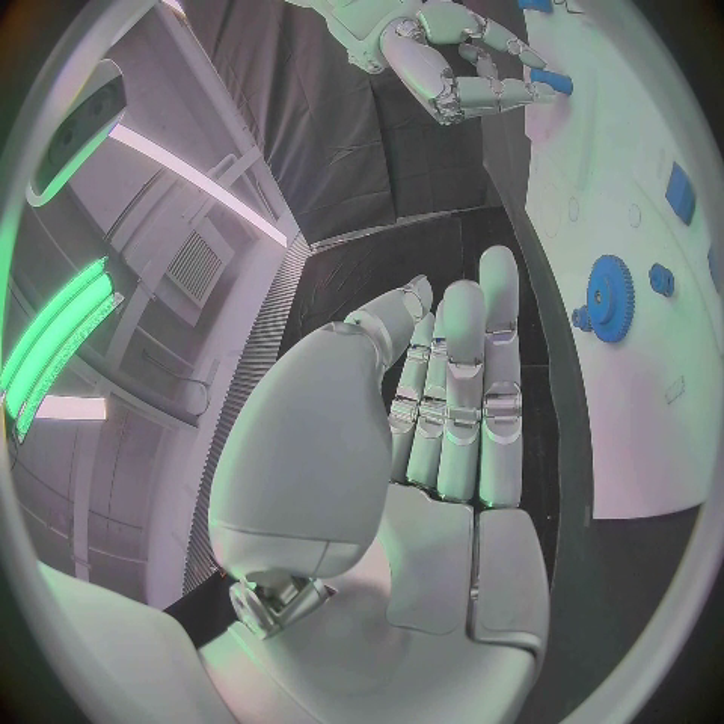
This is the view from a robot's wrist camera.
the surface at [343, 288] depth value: 114.9 cm
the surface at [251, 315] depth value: 168.6 cm
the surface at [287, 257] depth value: 181.3 cm
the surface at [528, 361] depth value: 65.7 cm
